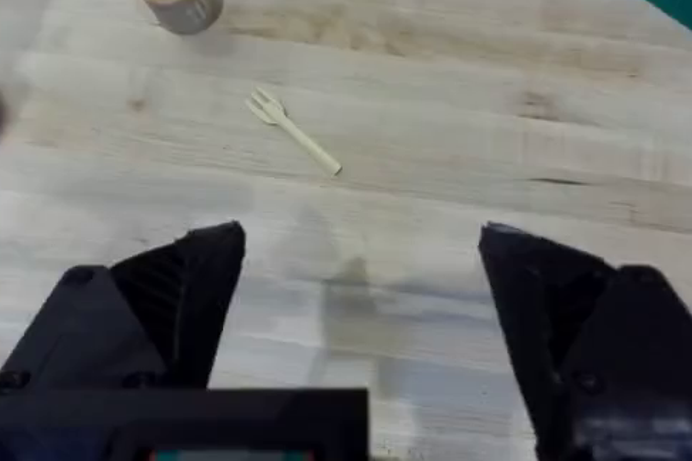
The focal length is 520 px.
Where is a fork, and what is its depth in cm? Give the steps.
Location: (263, 104)
Edge pixels: (253, 93), (334, 175)
Size in the image = √((334 - 253)² + (175 - 93)²) = 115 px
Actual size ≈ 11.2 cm
Depth = focal length · actual size / size in the image = 520 · 11.2 / 115 = 50.6 cm
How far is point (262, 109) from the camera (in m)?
0.495
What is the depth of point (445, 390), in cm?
46.1
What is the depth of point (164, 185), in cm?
48.6
